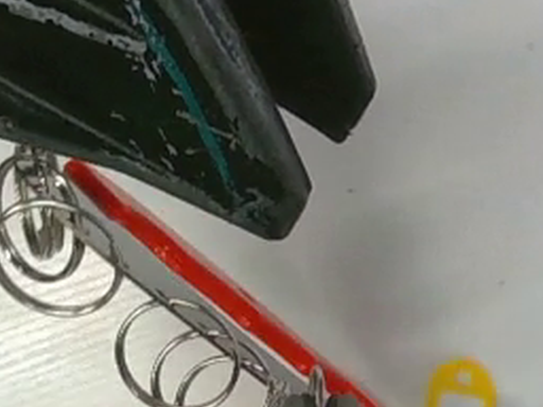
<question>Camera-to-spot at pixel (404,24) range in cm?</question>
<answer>29.1</answer>
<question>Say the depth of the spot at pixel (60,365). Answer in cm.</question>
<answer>26.7</answer>
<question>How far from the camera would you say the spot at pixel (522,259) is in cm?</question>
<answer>26.7</answer>
